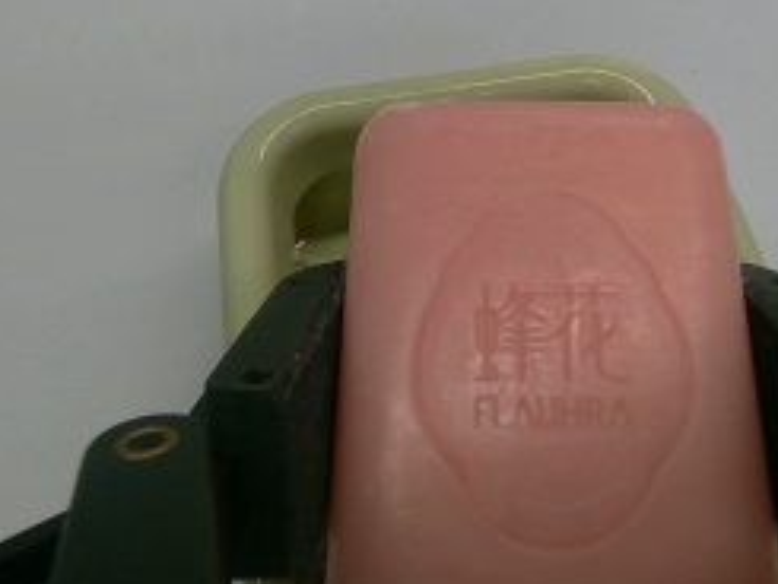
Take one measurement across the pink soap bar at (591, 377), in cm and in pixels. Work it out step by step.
Actual size ≈ 4.8 cm
Edge pixels: (341, 377), (751, 377)
Size in the image = 751 - 341 = 410 px
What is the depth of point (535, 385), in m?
0.08
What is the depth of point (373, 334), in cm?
8.1
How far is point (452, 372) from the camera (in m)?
0.08
